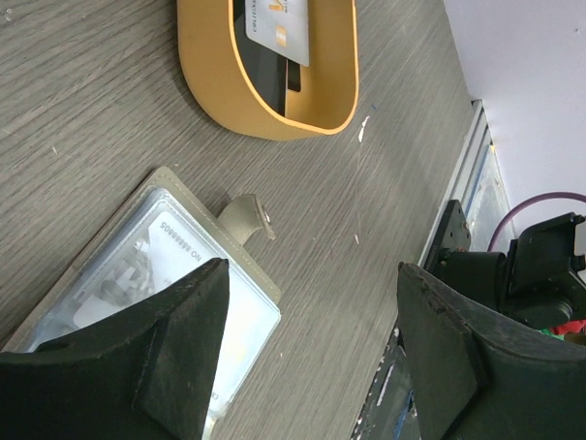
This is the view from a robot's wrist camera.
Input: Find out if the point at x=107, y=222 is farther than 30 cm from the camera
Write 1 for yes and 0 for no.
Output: 0
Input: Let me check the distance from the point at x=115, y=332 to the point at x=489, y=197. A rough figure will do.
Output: 61 cm
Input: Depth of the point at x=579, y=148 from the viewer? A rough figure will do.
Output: 57 cm
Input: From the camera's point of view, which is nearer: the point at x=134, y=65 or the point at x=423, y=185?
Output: The point at x=134, y=65
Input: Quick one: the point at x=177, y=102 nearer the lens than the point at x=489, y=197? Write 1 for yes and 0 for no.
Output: 1
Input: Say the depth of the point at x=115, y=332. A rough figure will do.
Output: 8 cm
